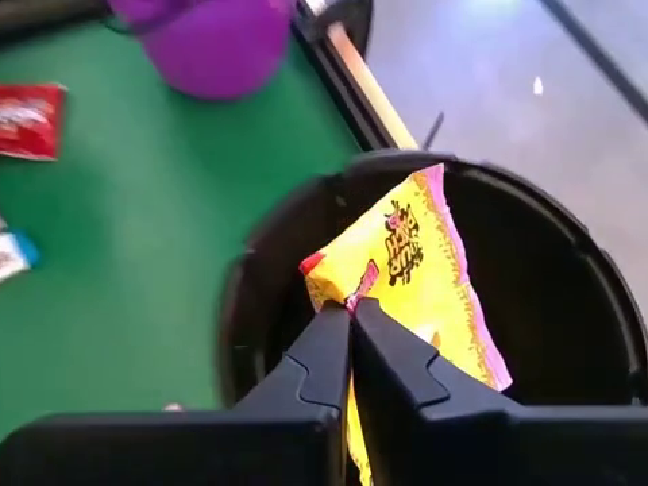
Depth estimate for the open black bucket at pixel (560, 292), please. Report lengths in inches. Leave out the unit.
8.7
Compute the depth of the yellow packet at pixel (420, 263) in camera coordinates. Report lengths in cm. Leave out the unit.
12.6
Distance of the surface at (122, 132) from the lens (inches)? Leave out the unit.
14.1
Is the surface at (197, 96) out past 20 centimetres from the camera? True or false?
true
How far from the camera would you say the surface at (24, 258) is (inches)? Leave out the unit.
12.0
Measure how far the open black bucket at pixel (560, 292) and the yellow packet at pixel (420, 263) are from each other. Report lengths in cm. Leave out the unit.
13.3
